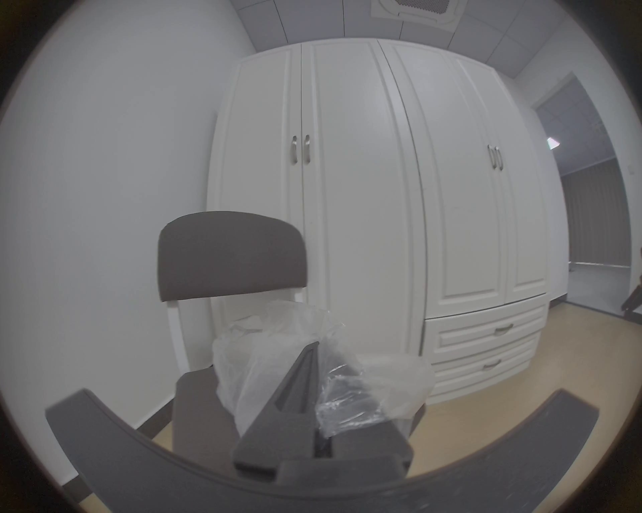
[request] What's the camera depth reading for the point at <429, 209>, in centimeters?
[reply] Approximately 50.6 cm.
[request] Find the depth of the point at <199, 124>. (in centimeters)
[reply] Approximately 60.8 cm.
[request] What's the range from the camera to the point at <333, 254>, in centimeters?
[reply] Approximately 54.8 cm.
